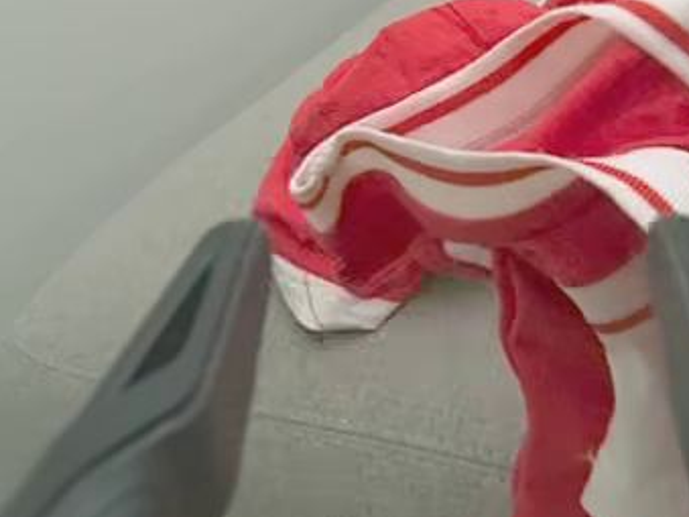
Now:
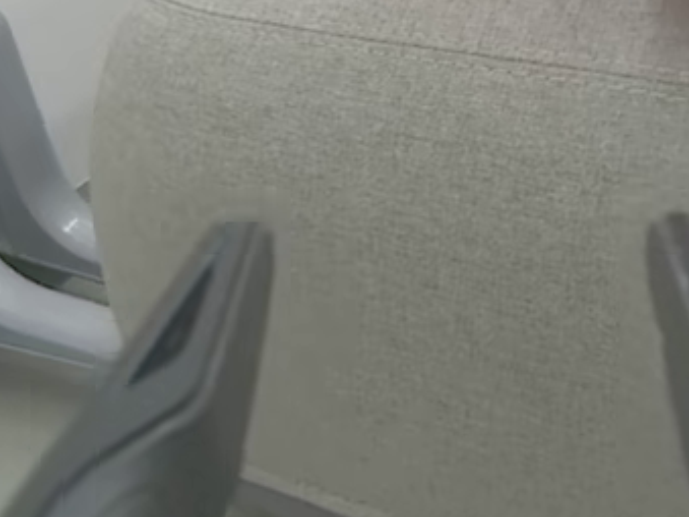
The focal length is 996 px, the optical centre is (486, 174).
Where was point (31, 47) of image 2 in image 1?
out of view
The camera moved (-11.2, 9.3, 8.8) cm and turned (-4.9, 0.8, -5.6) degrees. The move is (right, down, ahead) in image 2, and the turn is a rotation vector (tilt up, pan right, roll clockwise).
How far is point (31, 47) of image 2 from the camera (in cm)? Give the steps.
In image 1: out of view, so can't triangulate
Estimated depth: about 67.7 cm
